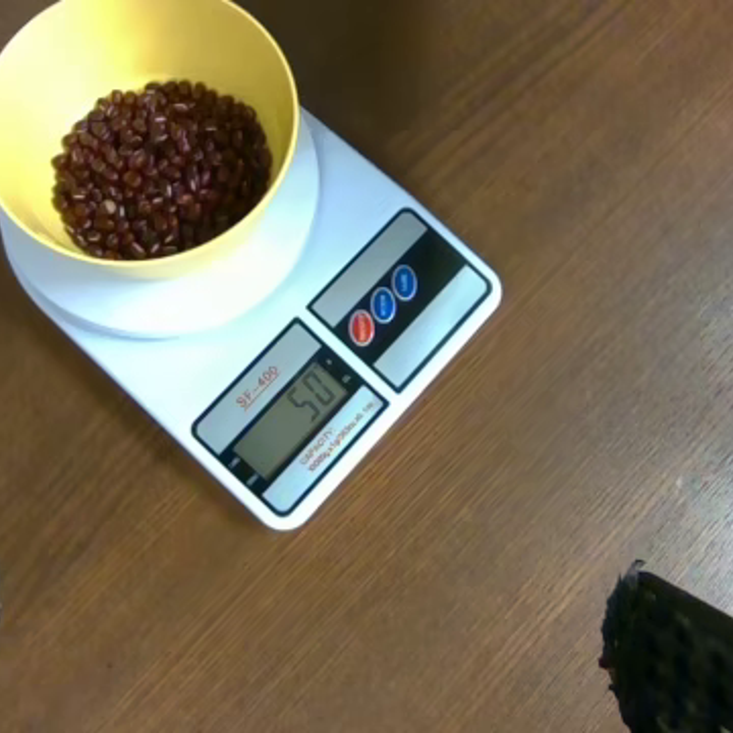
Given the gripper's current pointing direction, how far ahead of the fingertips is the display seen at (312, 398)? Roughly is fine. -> Something like 18 centimeters.
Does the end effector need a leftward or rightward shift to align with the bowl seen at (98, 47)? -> Pretty sure it's left.
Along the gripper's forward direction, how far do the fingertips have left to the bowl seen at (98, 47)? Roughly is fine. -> Looks like 23 centimeters.
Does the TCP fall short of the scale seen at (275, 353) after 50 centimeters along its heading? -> No.
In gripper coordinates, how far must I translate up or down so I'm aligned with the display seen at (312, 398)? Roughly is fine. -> It's 7 centimeters down.
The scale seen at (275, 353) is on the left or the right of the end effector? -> left
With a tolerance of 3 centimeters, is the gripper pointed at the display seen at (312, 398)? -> No.
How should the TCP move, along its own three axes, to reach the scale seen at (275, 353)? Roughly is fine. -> Move 1 centimeter left, 5 centimeters down and 19 centimeters forward.
